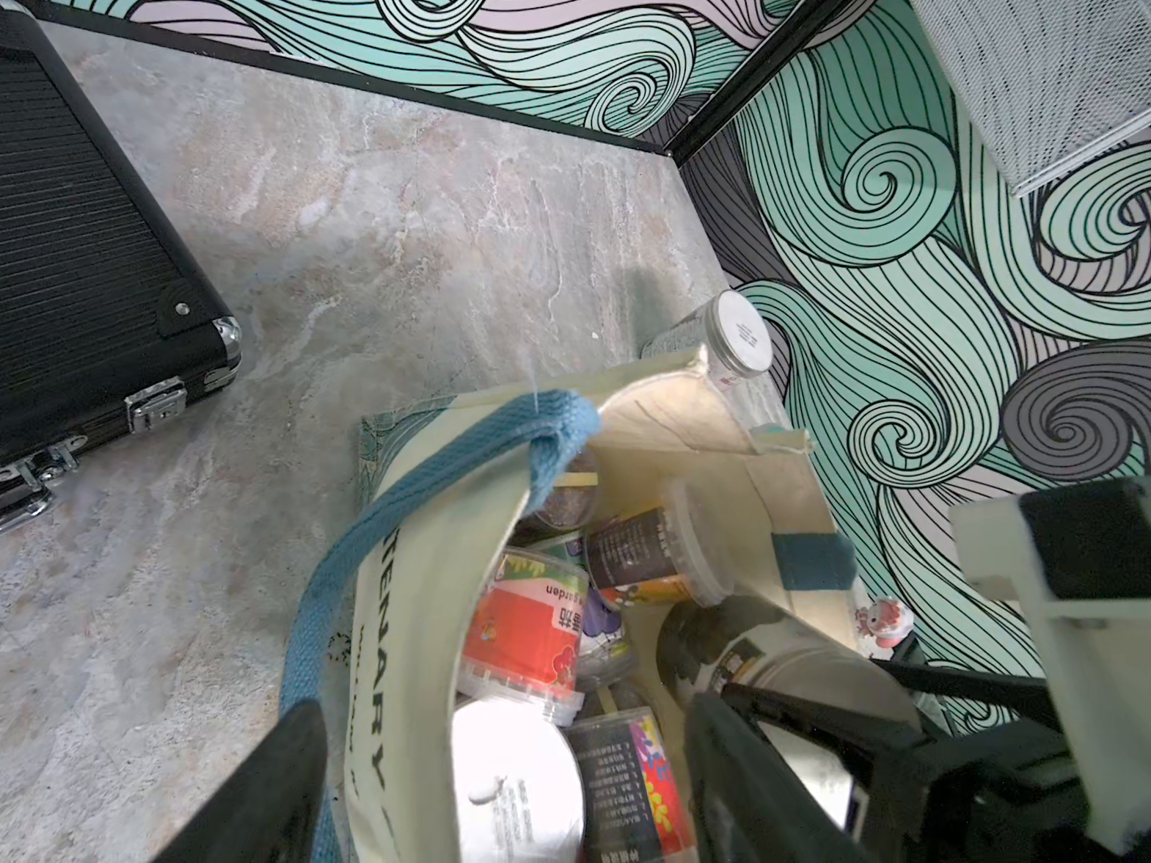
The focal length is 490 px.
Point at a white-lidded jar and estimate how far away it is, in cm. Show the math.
Position in the image: (727, 326)
Edge pixels: (687, 316), (734, 385)
Apparent size = sqrt((734 - 687)^2 + (385 - 316)^2) = 83 px
True size: about 8.1 cm
Distance = focal length * true size / apparent size = 490 * 8.1 / 83 = 47.8 cm
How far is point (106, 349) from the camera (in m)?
0.233
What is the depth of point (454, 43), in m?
0.492
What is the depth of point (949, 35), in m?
0.485
